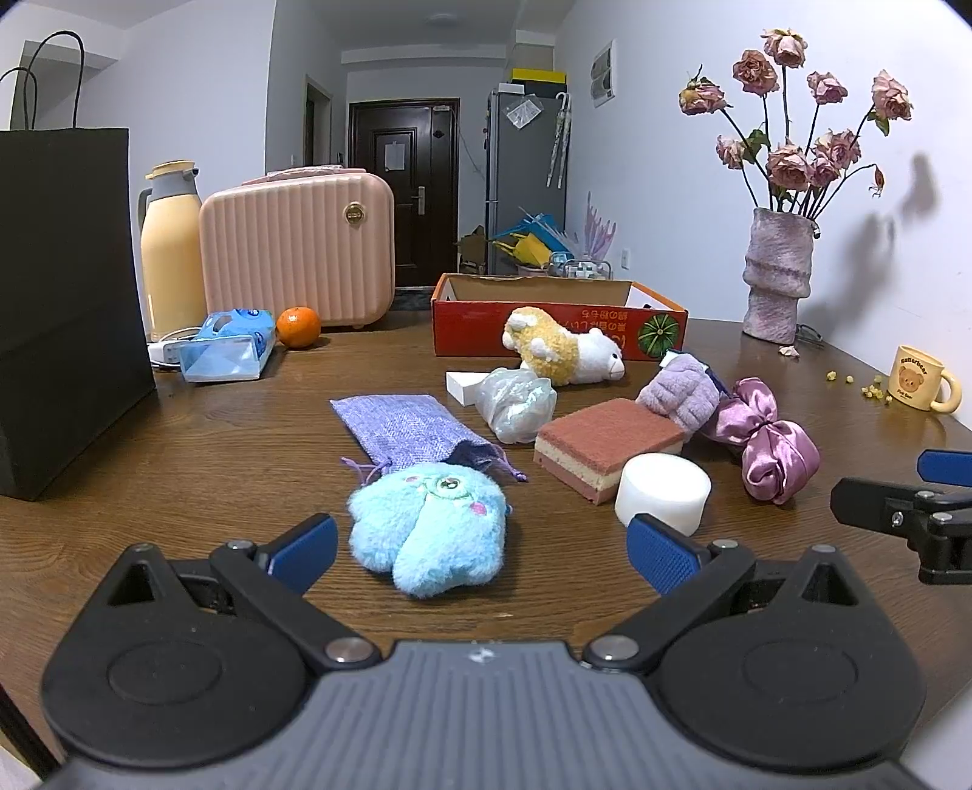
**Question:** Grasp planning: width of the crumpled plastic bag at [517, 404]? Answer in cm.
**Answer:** It measures about 6.4 centimeters.

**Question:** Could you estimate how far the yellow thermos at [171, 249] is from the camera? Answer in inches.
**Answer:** The camera is 22.4 inches from the yellow thermos at [171, 249].

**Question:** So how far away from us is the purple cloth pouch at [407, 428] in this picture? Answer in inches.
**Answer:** Looks like 12.2 inches.

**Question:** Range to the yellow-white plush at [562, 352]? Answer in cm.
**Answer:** I'd estimate 44.6 centimeters.

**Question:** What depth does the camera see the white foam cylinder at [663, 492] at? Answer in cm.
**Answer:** Somewhere near 25.3 centimeters.

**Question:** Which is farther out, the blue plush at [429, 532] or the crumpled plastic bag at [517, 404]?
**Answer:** The crumpled plastic bag is deeper.

